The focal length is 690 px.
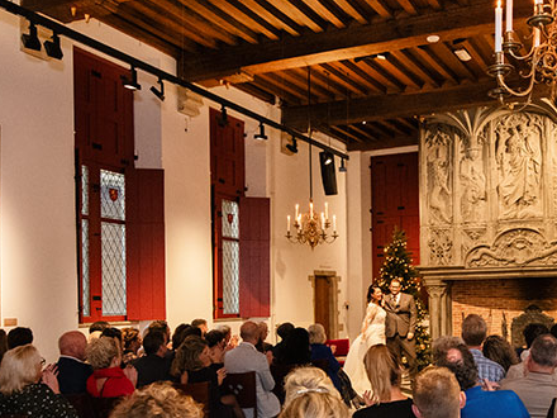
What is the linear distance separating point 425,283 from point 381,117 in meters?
3.12

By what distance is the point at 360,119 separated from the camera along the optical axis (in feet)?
40.9

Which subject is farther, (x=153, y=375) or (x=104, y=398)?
(x=153, y=375)

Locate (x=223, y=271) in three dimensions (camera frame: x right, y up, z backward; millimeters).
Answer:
(-838, -1070, -11525)

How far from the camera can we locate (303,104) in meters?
13.0

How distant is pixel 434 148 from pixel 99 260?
21.5ft

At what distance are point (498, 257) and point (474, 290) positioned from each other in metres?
1.16

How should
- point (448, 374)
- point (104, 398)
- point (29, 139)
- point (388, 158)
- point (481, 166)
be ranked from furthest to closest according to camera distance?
point (388, 158) → point (481, 166) → point (29, 139) → point (104, 398) → point (448, 374)

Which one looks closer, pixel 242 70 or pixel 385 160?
pixel 242 70

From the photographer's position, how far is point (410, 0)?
8531mm

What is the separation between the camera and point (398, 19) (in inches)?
354

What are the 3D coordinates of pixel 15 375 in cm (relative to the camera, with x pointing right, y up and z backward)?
(-157, -104, -442)

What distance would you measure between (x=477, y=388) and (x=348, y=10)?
620 cm

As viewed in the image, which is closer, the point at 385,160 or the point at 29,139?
the point at 29,139

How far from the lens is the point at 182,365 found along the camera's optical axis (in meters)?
6.01

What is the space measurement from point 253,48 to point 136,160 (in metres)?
2.21

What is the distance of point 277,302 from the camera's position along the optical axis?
1263 cm

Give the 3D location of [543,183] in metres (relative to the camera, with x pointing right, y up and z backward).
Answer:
(4.69, 0.46, -11.81)

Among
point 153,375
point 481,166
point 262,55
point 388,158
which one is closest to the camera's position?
point 153,375

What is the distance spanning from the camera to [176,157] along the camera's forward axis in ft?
34.8

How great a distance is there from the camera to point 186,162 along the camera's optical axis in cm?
1079

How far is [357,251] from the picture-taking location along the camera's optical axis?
48.8 ft

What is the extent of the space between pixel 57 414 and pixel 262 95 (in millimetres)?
9105
